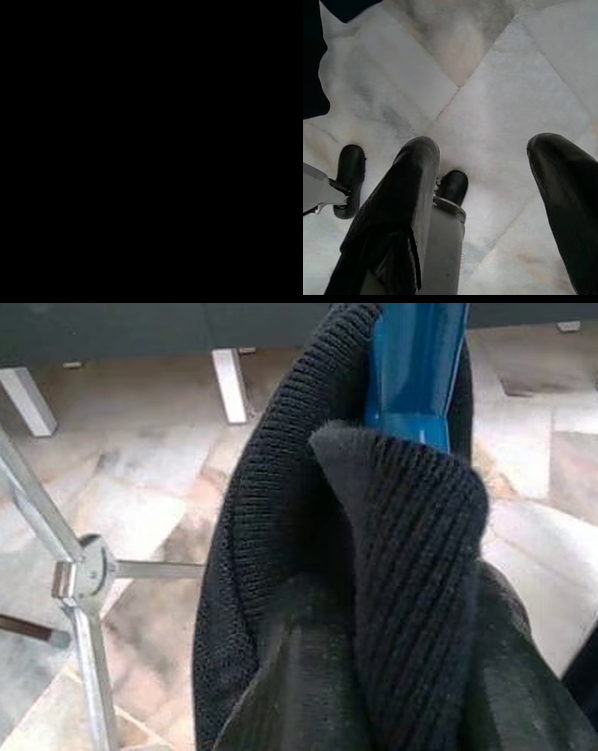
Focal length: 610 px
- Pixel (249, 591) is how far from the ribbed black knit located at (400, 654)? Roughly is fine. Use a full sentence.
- The distance from the ribbed black knit located at (400, 654) to pixel (249, 591) is 5 centimetres.
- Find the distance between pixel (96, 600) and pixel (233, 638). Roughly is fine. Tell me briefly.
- As the crow flies, pixel (96, 600) to pixel (233, 638) is 55 centimetres.
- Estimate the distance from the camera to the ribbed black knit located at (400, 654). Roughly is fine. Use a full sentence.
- From where the picture was taken, the ribbed black knit located at (400, 654) is about 6 centimetres away.
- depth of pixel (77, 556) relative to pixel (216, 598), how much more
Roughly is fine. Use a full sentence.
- Seen from the camera, pixel (77, 556) lies further off than pixel (216, 598) by about 48 centimetres.
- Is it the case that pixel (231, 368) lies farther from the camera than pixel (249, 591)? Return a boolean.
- true
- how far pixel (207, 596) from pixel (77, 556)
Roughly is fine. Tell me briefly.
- Pixel (207, 596) and pixel (77, 556) are 51 centimetres apart.
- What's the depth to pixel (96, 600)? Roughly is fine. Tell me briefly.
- Pixel (96, 600) appears at a camera distance of 61 centimetres.
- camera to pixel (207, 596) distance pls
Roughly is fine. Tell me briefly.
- Pixel (207, 596) lies at roughly 11 centimetres from the camera.
